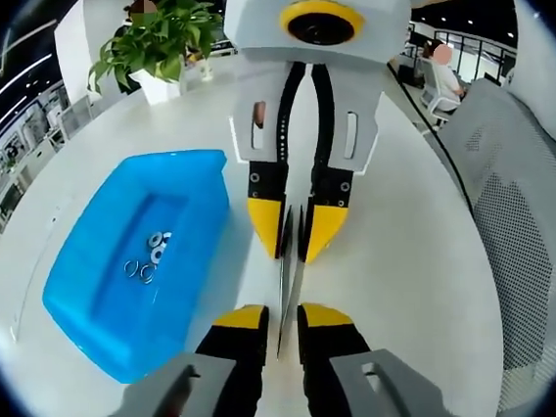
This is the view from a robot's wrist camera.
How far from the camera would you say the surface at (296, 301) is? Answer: 4.9 inches
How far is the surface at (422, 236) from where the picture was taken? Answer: 5.9 inches
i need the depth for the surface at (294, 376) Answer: 3.6 inches
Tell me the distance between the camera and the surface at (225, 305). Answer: 4.9 inches
